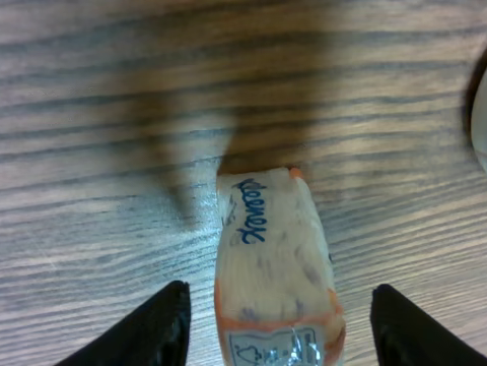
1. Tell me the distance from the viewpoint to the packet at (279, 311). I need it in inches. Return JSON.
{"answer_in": 2.6}
